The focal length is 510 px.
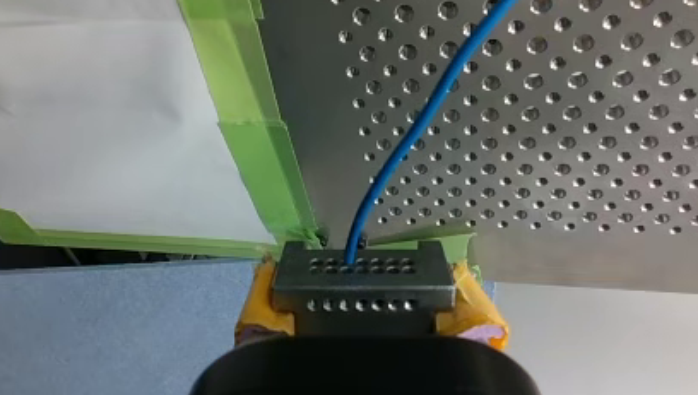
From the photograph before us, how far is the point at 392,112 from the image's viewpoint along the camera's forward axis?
11.42 inches

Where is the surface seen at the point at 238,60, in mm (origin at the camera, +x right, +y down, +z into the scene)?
(-60, -75, 285)

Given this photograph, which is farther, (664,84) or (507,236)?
(507,236)

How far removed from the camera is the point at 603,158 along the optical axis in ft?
0.938

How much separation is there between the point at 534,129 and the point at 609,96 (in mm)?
39

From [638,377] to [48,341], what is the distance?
24.33 inches

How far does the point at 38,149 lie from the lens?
0.387 meters

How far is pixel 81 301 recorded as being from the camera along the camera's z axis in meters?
0.485

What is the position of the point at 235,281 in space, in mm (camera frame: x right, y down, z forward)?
(-102, 75, 461)

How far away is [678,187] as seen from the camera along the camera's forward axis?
29.0cm

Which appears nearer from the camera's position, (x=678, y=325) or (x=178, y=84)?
(x=178, y=84)

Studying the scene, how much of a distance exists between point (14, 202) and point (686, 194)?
0.505 m

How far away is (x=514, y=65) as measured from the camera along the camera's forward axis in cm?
25.7

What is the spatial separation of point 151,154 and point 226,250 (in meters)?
0.115

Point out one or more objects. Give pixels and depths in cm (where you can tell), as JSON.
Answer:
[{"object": "green tape", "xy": [245, 118], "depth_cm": 31.6}, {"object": "black perforated block", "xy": [356, 276]}]

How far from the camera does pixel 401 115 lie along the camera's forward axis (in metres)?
0.291

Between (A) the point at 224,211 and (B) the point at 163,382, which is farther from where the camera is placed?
(B) the point at 163,382

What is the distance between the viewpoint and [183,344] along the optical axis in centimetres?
50.9
